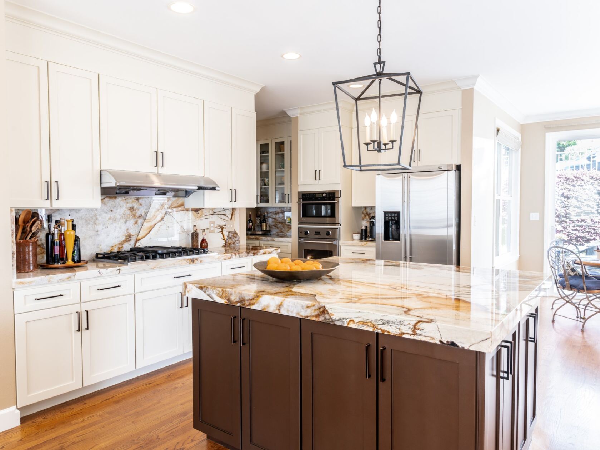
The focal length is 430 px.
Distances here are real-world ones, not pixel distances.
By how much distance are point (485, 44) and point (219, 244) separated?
123 inches

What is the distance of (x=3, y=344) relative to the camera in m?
2.55

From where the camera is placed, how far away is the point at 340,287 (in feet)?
6.96

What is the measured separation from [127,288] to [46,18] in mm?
1945

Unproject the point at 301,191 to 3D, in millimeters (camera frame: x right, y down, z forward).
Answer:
(15, -433, 5646)

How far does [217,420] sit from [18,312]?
4.65ft

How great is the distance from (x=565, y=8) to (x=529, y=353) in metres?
2.28

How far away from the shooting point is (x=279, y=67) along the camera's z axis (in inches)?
158

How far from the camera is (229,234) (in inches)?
187

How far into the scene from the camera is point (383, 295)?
195 centimetres

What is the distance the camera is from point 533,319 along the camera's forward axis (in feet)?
7.38

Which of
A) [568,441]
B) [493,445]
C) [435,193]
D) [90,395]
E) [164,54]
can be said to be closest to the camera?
[493,445]

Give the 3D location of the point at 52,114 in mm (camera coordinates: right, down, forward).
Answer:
(-1731, -776, 2985)

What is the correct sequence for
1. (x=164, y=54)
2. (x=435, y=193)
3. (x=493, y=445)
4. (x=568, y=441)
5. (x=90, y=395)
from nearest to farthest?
(x=493, y=445)
(x=568, y=441)
(x=90, y=395)
(x=164, y=54)
(x=435, y=193)

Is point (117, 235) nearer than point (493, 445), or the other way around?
point (493, 445)

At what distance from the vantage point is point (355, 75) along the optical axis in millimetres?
4322

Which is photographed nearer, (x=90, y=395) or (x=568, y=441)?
(x=568, y=441)

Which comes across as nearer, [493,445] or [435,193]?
[493,445]

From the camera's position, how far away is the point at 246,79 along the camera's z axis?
4.35m

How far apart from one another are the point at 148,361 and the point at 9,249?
53.4 inches

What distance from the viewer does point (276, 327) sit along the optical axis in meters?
2.00

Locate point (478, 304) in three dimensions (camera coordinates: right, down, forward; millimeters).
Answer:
(726, 321, 1761)

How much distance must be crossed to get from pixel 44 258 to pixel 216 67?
7.27 feet
